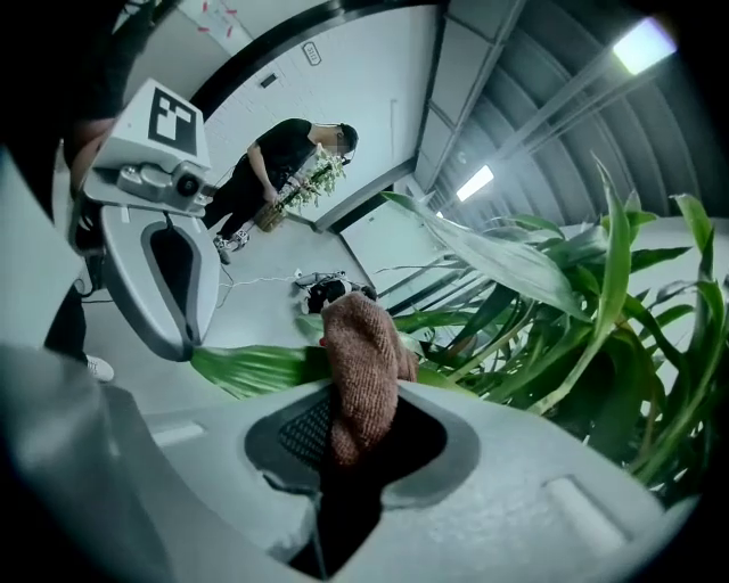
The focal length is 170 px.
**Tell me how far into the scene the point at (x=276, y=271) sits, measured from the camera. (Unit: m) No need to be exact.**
2.2 meters or so.

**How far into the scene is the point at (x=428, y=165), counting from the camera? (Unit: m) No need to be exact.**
Looks like 2.9 meters.

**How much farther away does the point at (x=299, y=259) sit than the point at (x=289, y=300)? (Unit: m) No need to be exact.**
Around 0.7 meters, I think.

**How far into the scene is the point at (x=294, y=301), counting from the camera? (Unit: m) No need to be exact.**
Close to 2.2 meters.

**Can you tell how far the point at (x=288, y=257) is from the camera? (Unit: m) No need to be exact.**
Estimated at 2.6 meters.

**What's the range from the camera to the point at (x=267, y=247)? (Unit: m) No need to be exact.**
About 2.3 meters from the camera.

